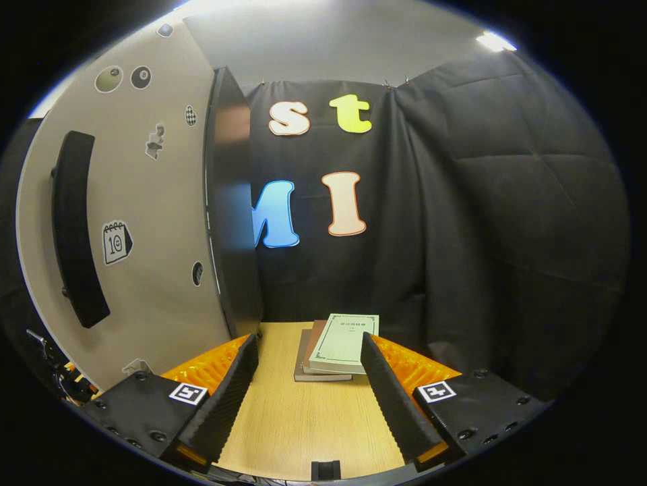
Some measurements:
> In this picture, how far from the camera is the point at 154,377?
5.5 cm
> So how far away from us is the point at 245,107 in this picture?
48.8 cm
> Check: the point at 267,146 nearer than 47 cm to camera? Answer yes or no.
no
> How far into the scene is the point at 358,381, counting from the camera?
47.1 cm
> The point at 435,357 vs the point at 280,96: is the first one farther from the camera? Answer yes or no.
no
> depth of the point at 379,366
10.0 cm
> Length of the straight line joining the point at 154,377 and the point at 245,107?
69.3 cm
